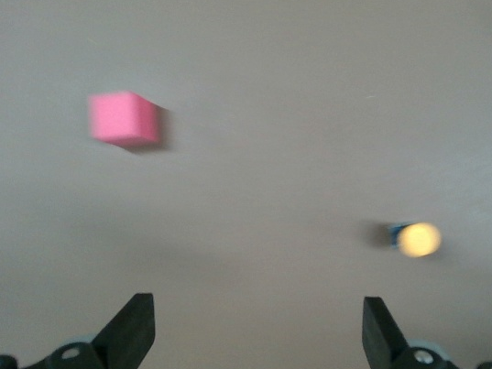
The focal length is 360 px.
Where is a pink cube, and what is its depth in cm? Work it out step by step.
Location: (123, 117)
Opposite edges: (122, 91), (125, 145)
Apparent size = √((125 − 122)² + (145 − 91)²) = 54 px
True size ≈ 7.4 cm
Depth = focal length × true size ÷ apparent size = 360 × 7.4 ÷ 54 = 49.3 cm
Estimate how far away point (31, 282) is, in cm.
53.8
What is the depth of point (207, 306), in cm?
51.0
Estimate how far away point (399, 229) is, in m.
0.474
